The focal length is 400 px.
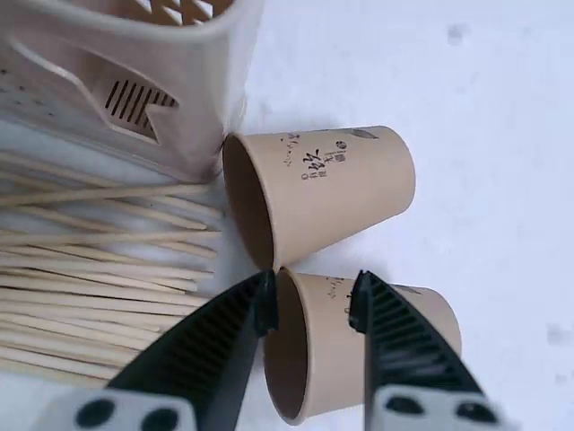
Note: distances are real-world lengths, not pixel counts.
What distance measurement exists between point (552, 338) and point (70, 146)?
1.073 feet

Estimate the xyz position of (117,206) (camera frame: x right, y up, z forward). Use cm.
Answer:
(-9.9, 0.6, 22.7)

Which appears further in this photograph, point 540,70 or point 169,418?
point 540,70

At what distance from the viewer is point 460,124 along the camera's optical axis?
0.919ft

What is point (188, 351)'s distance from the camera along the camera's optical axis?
3.68 inches

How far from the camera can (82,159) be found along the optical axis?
0.23 metres

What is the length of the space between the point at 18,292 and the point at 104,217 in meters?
0.06

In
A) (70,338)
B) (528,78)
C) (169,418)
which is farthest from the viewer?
(528,78)

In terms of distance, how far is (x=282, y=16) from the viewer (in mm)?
263

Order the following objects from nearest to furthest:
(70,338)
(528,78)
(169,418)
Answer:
(169,418) → (70,338) → (528,78)

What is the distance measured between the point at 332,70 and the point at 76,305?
0.21 metres

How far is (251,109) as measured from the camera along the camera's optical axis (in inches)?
9.89

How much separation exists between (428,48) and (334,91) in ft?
0.26

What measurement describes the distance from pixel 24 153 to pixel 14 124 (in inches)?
0.70

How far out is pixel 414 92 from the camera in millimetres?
276

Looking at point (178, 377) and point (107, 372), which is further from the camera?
point (107, 372)

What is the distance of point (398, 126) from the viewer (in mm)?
271

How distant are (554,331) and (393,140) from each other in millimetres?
186

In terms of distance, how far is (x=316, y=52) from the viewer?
26.5 cm

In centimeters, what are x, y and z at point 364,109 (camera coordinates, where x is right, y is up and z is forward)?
(4.6, 7.0, 26.7)

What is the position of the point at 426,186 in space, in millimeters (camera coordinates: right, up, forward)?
(87, 20, 269)

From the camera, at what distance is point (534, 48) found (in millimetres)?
301
